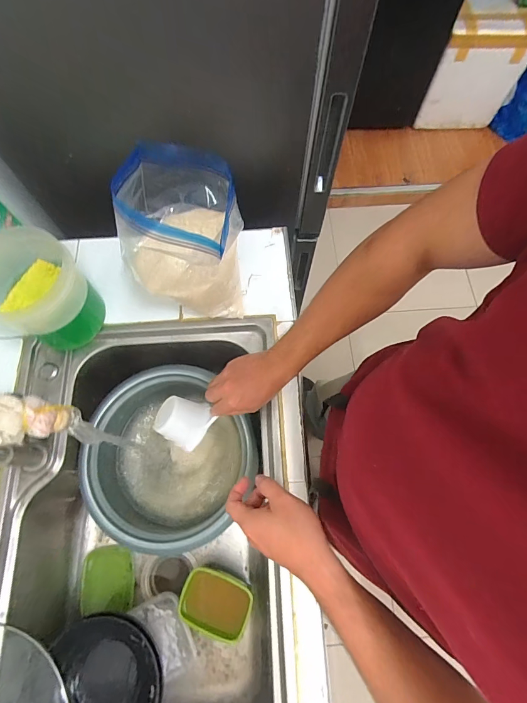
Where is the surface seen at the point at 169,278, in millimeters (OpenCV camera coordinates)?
(-140, -109, 528)

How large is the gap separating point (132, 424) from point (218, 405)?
25.3cm

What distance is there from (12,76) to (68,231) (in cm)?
34.3

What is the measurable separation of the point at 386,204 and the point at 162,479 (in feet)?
5.373

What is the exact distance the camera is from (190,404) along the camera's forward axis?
57.3 centimetres

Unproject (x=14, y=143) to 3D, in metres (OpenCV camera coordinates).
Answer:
(-0.442, -0.369, 0.628)

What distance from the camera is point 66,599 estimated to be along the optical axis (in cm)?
66.1

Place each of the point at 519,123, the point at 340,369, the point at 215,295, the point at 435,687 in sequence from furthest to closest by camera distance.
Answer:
the point at 519,123 → the point at 340,369 → the point at 215,295 → the point at 435,687

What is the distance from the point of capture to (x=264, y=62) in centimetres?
50.8

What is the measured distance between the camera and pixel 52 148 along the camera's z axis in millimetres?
636

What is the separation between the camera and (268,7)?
1.348 feet

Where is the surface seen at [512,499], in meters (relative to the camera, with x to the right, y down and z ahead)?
(0.127, 0.075, 0.181)

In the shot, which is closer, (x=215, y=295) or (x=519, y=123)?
(x=215, y=295)

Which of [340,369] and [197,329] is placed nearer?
[197,329]

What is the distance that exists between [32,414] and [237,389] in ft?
0.812

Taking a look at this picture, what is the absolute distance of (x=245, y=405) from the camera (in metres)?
0.499

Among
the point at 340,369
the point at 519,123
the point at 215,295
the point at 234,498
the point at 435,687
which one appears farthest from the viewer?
the point at 519,123

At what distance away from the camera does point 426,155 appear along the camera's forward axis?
1816 millimetres

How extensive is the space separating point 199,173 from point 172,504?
1.840ft

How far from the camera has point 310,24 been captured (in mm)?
444

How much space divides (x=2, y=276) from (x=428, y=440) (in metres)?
0.610

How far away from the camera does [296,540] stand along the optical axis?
36.5 centimetres
